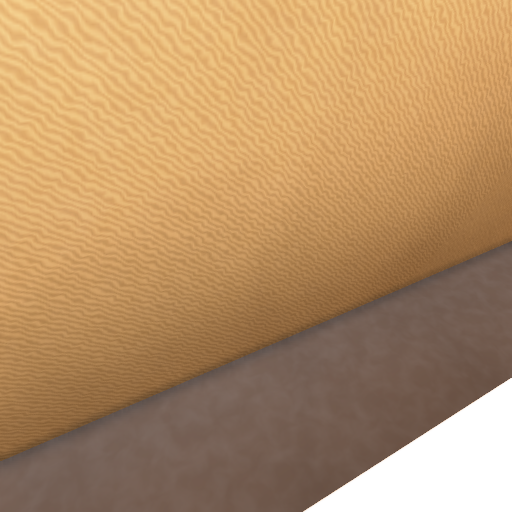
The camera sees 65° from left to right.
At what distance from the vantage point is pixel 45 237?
1.895ft

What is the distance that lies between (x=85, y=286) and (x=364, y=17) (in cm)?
61.0

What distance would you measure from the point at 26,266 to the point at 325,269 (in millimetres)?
651

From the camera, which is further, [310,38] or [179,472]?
[179,472]

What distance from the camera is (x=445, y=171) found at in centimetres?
98.6

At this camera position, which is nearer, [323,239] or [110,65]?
[110,65]

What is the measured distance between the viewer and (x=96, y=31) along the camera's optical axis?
45.3 cm

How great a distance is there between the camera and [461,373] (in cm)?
106.6

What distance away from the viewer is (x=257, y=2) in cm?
51.9

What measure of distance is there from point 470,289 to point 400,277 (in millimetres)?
264

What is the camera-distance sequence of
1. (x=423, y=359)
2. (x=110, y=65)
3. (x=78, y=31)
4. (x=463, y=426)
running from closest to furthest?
(x=463, y=426), (x=78, y=31), (x=110, y=65), (x=423, y=359)

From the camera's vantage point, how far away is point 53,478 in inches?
32.42

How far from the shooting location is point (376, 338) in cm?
113.5

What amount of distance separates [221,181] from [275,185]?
0.11 metres

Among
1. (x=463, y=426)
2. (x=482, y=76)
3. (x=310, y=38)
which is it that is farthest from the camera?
(x=482, y=76)

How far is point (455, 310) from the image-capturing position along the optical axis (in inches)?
48.45

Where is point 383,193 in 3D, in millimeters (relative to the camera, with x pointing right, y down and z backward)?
(290, -142, -916)

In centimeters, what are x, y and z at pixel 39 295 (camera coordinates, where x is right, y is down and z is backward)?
(-34.1, 6.2, -63.4)

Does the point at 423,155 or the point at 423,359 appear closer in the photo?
the point at 423,155

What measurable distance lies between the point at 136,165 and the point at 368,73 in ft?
1.36

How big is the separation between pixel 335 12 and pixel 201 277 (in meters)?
0.50

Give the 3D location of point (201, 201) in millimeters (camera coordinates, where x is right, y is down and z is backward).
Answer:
(-91, -91, -675)

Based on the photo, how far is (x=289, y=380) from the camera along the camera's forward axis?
3.349ft
